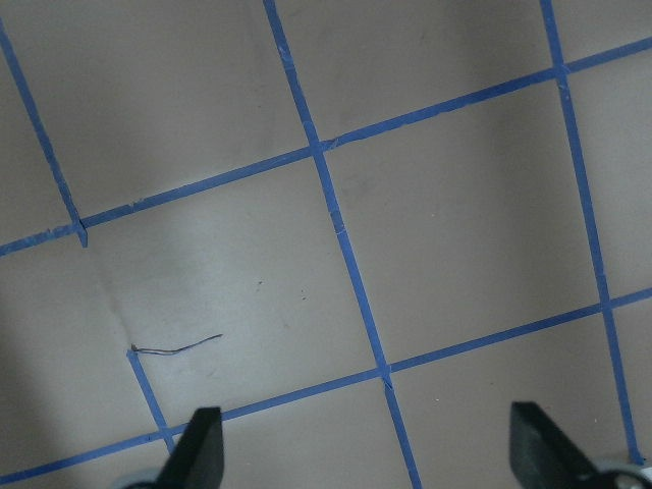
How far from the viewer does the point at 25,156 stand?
0.452 metres

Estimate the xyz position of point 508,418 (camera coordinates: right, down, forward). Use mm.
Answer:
(192, 192, 510)

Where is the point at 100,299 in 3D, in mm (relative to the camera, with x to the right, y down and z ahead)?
(-237, 59, 480)

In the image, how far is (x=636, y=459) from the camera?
20.54 inches

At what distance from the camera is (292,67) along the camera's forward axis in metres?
0.438

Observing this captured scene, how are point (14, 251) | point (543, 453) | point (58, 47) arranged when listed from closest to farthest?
point (543, 453) < point (58, 47) < point (14, 251)

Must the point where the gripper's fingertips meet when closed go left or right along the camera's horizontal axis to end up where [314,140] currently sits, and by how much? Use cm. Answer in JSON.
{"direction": "left", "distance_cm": 2.8}

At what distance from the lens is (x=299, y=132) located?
0.449 meters

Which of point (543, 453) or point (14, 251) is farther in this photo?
point (14, 251)

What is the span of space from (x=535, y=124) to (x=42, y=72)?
1.531ft

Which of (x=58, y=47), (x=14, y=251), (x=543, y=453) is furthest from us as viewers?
(x=14, y=251)

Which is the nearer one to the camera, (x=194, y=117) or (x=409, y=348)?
(x=194, y=117)

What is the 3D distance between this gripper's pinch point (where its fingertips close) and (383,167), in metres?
0.327

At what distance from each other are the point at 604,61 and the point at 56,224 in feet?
1.802

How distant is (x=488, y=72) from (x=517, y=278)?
204 mm

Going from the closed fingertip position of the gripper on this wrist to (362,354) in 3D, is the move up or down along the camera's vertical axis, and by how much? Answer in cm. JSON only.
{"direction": "down", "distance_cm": 5.8}

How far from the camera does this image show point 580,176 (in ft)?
1.507

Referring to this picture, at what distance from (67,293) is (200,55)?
0.896ft

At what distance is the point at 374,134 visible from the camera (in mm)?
450

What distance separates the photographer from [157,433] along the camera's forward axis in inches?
20.12

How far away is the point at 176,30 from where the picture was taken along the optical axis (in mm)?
430

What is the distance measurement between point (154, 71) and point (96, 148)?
0.303 ft

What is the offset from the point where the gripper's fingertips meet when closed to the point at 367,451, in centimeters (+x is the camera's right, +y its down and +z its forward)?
(2.8, 17.1, 35.8)

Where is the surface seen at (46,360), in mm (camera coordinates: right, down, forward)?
(-300, 125, 493)

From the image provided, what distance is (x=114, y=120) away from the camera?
0.446 m

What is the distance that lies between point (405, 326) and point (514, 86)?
25.7 centimetres

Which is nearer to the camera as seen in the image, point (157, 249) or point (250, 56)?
point (250, 56)
